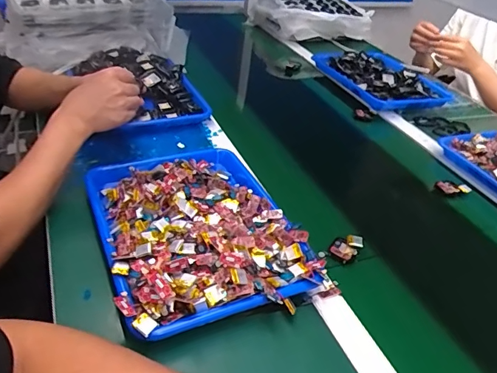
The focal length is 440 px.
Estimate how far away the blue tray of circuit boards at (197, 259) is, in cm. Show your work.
Opposite edges: (114, 297), (308, 235)
Physical size ≈ 28.4 cm
Size in the image = sqrt((308 - 114)^2 + (297 - 235)^2) = 204 px
Distance from the camera = focal length * physical size / size in the image = 440 * 28.4 / 204 = 61.3 cm
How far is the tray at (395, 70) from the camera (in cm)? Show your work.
Opposite edges: (313, 56), (452, 98)
Physical size ≈ 37.7 cm
Size in the image = sqrt((452 - 313)^2 + (98 - 56)^2) = 145 px
Distance from the camera = focal length * physical size / size in the image = 440 * 37.7 / 145 = 114.4 cm
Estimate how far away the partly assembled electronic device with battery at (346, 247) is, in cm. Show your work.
Opposite edges: (359, 235), (340, 263)
Physical size ≈ 4.9 cm
Size in the image = sqrt((359 - 340)^2 + (263 - 235)^2) = 34 px
Distance from the camera = focal length * physical size / size in the image = 440 * 4.9 / 34 = 63.4 cm
